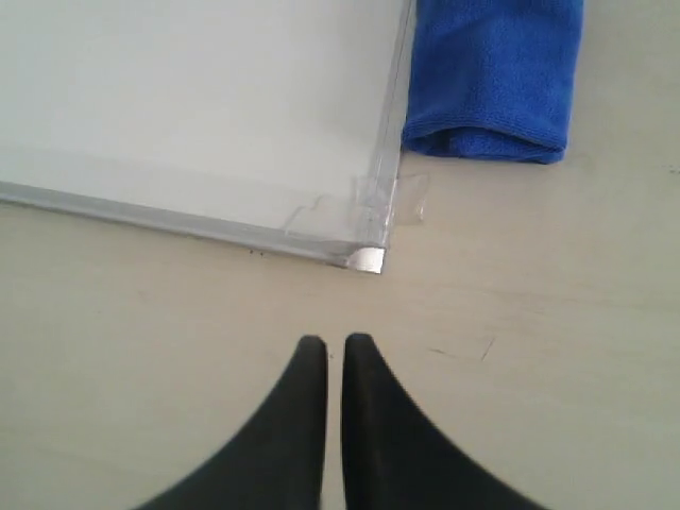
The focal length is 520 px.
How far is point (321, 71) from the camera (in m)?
0.317
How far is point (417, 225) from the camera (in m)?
0.295
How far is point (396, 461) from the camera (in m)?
0.074
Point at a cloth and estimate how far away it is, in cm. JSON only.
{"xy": [494, 73], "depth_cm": 25.3}
